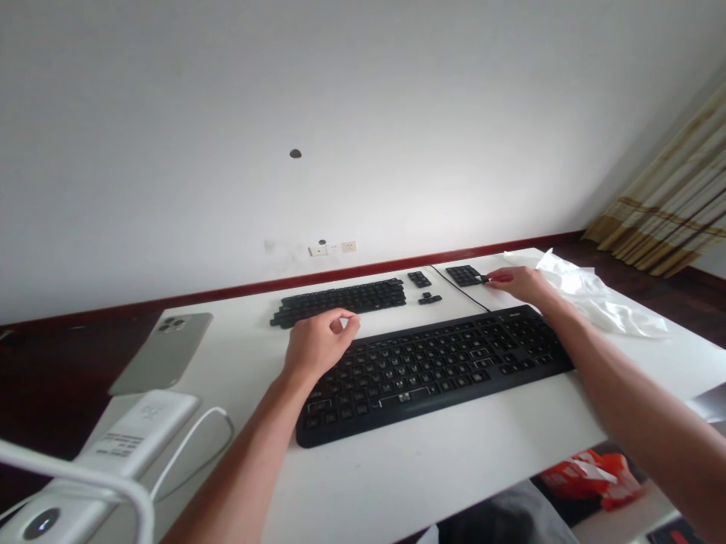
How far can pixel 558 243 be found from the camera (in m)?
1.846

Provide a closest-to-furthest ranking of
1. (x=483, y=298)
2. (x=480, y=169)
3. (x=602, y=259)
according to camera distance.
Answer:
(x=483, y=298) < (x=480, y=169) < (x=602, y=259)

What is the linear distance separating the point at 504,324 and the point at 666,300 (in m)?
1.858

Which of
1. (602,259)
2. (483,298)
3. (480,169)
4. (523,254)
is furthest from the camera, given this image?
(602,259)

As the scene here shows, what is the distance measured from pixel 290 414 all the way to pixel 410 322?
23.0 centimetres

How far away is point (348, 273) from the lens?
1546 millimetres

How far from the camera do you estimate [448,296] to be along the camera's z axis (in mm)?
466

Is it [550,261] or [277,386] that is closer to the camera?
[277,386]

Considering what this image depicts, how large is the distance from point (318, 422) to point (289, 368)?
0.299 ft

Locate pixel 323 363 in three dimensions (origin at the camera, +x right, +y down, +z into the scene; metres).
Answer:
(-0.047, 0.154, 0.309)

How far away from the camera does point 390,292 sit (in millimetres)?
489

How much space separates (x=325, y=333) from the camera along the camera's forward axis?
12.88 inches

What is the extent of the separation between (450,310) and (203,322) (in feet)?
1.478

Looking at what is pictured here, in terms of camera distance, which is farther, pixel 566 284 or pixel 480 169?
pixel 480 169

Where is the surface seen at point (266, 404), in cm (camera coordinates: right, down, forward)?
(-10.5, 19.7, 28.1)

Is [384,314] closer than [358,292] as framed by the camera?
Yes

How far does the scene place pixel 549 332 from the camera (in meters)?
0.360

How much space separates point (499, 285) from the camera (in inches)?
17.43

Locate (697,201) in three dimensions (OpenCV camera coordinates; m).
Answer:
(1.960, -0.545, 1.108)

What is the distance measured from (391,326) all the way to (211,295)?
1.528 metres

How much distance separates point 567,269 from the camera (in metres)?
0.496

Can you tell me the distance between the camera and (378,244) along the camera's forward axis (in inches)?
55.82

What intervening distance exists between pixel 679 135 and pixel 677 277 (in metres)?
1.205
